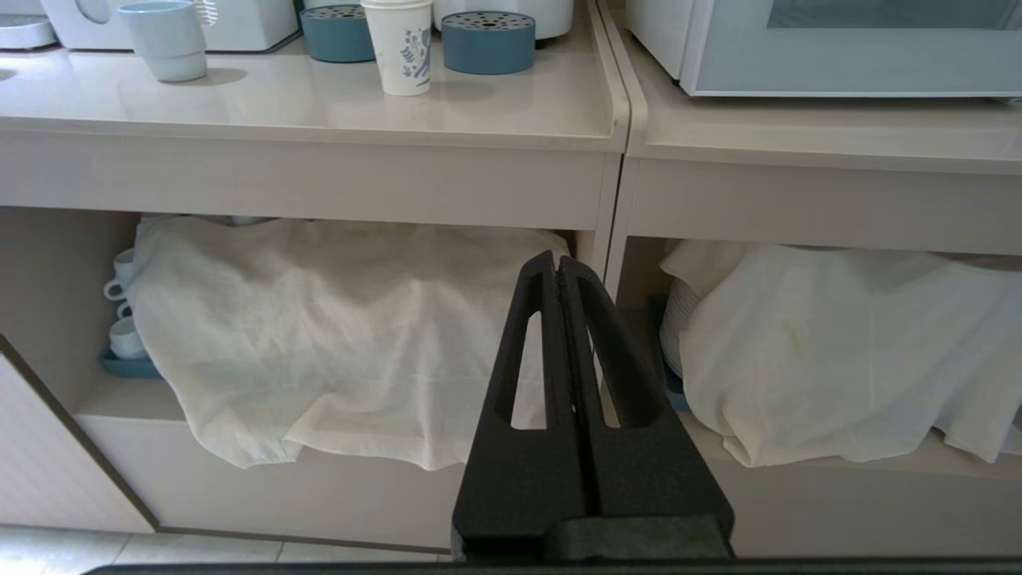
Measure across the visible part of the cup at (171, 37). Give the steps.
True size ≈ 7.3 cm
Edges: (134, 49), (201, 29)
Size in pixels = √((201 - 134)² + (49 - 29)²) = 70 px
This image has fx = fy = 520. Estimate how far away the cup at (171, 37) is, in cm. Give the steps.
Depth = focal length · true size / size in pixels = 520 · 7.3 / 70 = 54.2 cm
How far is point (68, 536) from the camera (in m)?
1.055
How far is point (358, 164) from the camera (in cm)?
51.5
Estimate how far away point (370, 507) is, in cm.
94.4
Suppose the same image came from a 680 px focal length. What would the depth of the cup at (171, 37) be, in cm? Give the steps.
Depth = focal length · true size / size in pixels = 680 · 7.3 / 70 = 70.9 cm
